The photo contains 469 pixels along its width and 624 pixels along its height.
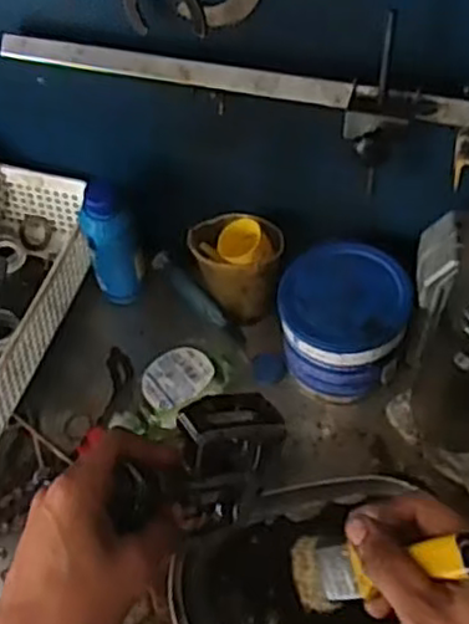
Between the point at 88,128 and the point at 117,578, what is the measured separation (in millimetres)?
399

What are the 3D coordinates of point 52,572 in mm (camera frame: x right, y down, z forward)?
(-94, 135, 414)

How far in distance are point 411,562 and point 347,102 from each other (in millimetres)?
299

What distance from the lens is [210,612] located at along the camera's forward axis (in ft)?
1.991

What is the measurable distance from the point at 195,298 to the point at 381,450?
220mm

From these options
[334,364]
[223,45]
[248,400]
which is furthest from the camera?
[334,364]

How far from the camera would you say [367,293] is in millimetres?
647

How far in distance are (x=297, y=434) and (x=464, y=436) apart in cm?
13.3

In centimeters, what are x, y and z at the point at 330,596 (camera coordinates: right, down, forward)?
(6.0, 18.0, 52.8)

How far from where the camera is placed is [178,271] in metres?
0.772

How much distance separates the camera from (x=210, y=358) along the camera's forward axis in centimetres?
69.6

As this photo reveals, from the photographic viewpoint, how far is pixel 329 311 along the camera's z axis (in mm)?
648

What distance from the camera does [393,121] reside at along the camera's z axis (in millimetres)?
540

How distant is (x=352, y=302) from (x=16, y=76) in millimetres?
340

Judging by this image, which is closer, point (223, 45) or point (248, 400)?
point (248, 400)

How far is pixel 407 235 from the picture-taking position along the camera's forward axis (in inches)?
25.63

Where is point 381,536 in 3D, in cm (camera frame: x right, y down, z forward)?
(8.2, 12.7, 47.4)

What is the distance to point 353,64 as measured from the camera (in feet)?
1.808

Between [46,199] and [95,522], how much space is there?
0.417 metres

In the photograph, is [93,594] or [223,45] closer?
[93,594]

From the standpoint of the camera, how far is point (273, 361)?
2.374 feet

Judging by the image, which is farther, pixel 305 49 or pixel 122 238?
pixel 122 238

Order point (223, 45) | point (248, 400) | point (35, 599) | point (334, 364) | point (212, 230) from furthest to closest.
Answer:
point (212, 230) > point (334, 364) > point (223, 45) > point (248, 400) > point (35, 599)
